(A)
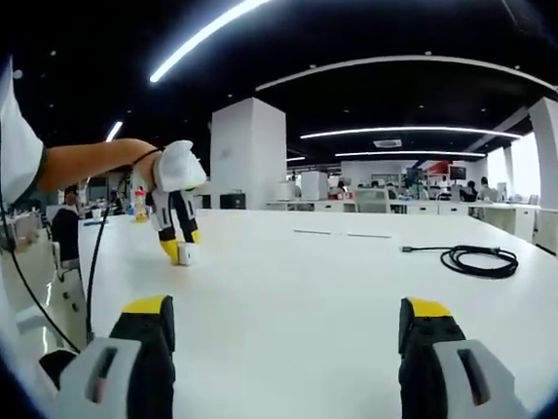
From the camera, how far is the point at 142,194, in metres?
approximately 0.92 m
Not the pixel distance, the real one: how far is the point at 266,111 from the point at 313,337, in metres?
approximately 3.94 m
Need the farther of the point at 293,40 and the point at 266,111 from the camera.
the point at 266,111
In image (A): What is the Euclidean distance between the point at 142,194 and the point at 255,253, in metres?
approximately 0.86 m
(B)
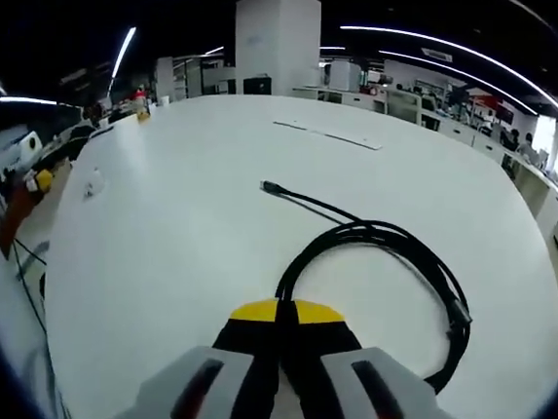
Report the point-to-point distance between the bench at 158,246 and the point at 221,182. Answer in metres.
approximately 0.12 m
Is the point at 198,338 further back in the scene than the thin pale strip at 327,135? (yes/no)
no
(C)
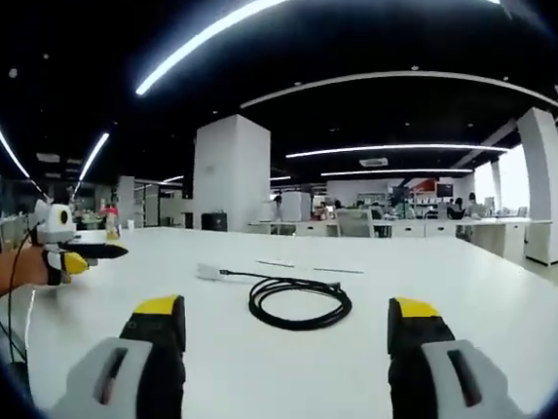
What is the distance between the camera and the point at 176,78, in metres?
approximately 2.24 m
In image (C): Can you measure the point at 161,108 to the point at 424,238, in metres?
approximately 4.02 m
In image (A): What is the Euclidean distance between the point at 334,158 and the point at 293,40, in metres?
approximately 3.82 m
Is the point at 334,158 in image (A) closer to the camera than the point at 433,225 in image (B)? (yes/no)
no
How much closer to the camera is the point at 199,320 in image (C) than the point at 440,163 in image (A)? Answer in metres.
4.36 m
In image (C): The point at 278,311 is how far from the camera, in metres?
approximately 0.27 m
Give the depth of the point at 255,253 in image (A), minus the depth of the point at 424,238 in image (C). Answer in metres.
-0.41 m
